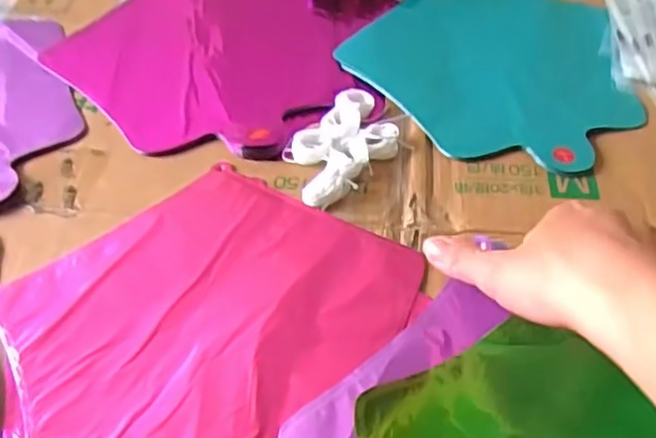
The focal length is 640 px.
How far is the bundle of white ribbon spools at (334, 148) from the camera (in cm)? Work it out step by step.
Endpoints: (301, 200), (394, 123)
True size ≈ 8.4 cm
Apparent size = √((394 − 301)² + (200 − 123)²) = 121 px
Distance = focal length × true size / apparent size = 640 × 8.4 / 121 = 44.4 cm
